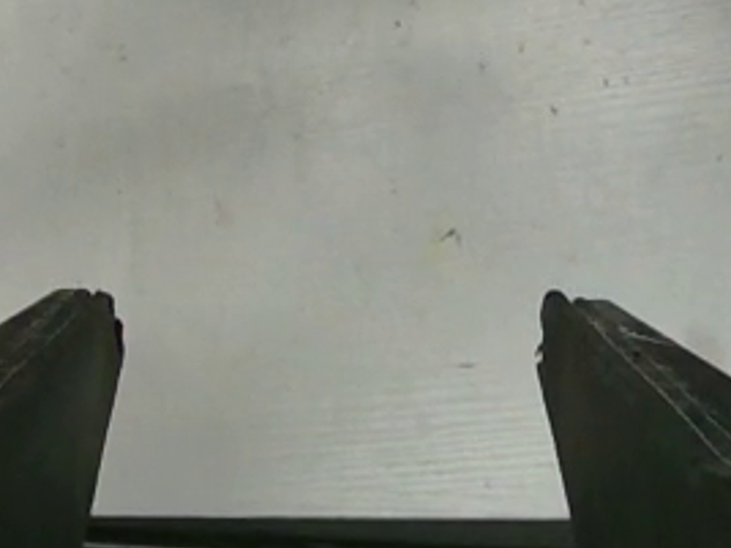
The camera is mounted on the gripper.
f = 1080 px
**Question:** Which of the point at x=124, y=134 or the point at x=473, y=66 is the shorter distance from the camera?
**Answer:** point at x=473, y=66

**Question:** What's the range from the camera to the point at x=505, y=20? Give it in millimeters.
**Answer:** 399

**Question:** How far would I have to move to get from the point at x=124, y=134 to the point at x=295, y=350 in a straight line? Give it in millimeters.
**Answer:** 124

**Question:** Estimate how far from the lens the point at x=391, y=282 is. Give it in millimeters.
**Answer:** 425

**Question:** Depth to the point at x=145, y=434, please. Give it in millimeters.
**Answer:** 475

